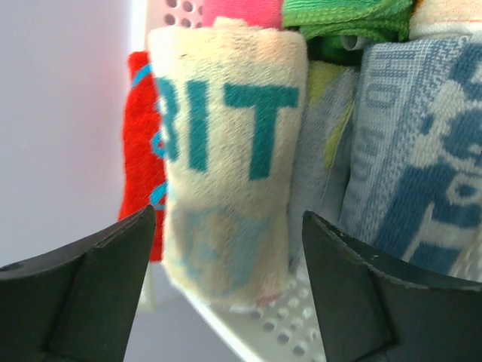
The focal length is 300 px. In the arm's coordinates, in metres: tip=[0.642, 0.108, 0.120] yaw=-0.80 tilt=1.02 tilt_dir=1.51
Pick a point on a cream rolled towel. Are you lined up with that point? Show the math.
Cream rolled towel: pixel (225, 166)
Going straight down, the gripper lands at: (228, 218)
Offset right in the picture ≈ 0.009 m
Offset up in the picture ≈ 0.028 m
Picture right, in the arm's axes = (cos(yaw), sin(yaw)) = (cos(-0.80), sin(-0.80)) = (0.697, -0.717)
Picture up, in the arm's axes = (-sin(yaw), cos(yaw)) = (0.717, 0.697)
Move = offset right × picture right + offset up × picture up = 0.009 × (0.697, -0.717) + 0.028 × (0.717, 0.697) = (0.026, 0.013) m
Goal = tip + move = (0.642, 0.108) + (0.026, 0.013) = (0.668, 0.121) m
Length of the move = √(0.026² + 0.013²) = 0.029 m
Lined up (within 0.02 m)? 0.029 ≥ 0.02, so no
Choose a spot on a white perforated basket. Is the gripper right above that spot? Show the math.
White perforated basket: pixel (301, 324)
Going straight down, the gripper lands at: (228, 218)
Offset right in the picture ≈ 0.021 m
Offset up in the picture ≈ -0.069 m
Picture right, in the arm's axes = (cos(yaw), sin(yaw)) = (cos(-0.80), sin(-0.80)) = (0.697, -0.717)
Picture up, in the arm's axes = (-sin(yaw), cos(yaw)) = (0.717, 0.697)
Move = offset right × picture right + offset up × picture up = 0.021 × (0.697, -0.717) + (-0.069) × (0.717, 0.697) = (-0.035, -0.063) m
Goal = tip + move = (0.642, 0.108) + (-0.035, -0.063) = (0.607, 0.045) m
Length of the move = √((-0.035)² + (-0.063)²) = 0.072 m
Lined up (within 0.02 m)? 0.072 ≥ 0.02, so no
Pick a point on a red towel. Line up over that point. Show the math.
Red towel: pixel (143, 143)
Going straight down, the gripper lands at: (228, 218)
Offset right in the picture ≈ -0.063 m
Offset up in the picture ≈ 0.034 m
Picture right, in the arm's axes = (cos(yaw), sin(yaw)) = (cos(-0.80), sin(-0.80)) = (0.697, -0.717)
Picture up, in the arm's axes = (-sin(yaw), cos(yaw)) = (0.717, 0.697)
Move = offset right × picture right + offset up × picture up = -0.063 × (0.697, -0.717) + 0.034 × (0.717, 0.697) = (-0.020, 0.069) m
Goal = tip + move = (0.642, 0.108) + (-0.020, 0.069) = (0.622, 0.177) m
Length of the move = √((-0.020)² + 0.069²) = 0.072 m
Lined up already (within 0.02 m)? 0.072 ≥ 0.02, so no
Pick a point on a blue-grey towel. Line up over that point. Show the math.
Blue-grey towel: pixel (422, 151)
Going straight down, the gripper lands at: (228, 218)
Offset right in the picture ≈ 0.073 m
Offset up in the picture ≈ 0.038 m
Picture right, in the arm's axes = (cos(yaw), sin(yaw)) = (cos(-0.80), sin(-0.80)) = (0.697, -0.717)
Picture up, in the arm's axes = (-sin(yaw), cos(yaw)) = (0.717, 0.697)
Move = offset right × picture right + offset up × picture up = 0.073 × (0.697, -0.717) + 0.038 × (0.717, 0.697) = (0.078, -0.026) m
Goal = tip + move = (0.642, 0.108) + (0.078, -0.026) = (0.720, 0.082) m
Length of the move = √(0.078² + (-0.026)²) = 0.082 m
Lined up already (within 0.02 m)? 0.082 ≥ 0.02, so no
